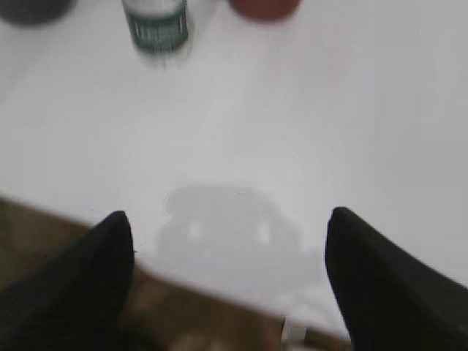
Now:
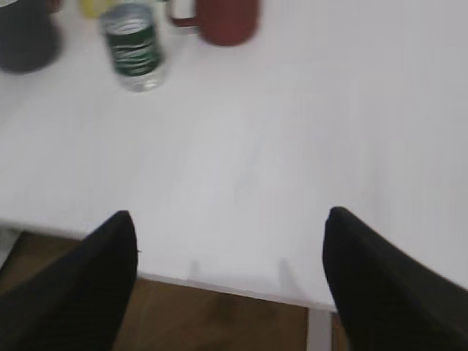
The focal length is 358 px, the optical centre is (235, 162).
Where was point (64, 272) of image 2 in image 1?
on the gripper
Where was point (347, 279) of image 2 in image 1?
on the gripper
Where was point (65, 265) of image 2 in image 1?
on the gripper
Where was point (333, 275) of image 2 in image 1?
on the gripper
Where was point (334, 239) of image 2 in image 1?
on the gripper
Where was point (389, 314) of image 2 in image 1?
on the gripper
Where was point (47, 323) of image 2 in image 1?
on the gripper
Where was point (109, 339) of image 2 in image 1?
on the gripper
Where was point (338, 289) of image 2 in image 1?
on the gripper
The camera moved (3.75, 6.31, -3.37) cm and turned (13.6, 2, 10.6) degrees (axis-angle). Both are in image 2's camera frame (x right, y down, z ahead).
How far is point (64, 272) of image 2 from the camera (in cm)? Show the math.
Same point in image 1: it moves with the camera, so can't triangulate
Estimated depth ≈ 8.2 cm
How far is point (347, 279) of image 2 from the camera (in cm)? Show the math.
Same point in image 1: it moves with the camera, so can't triangulate
Estimated depth ≈ 10.0 cm
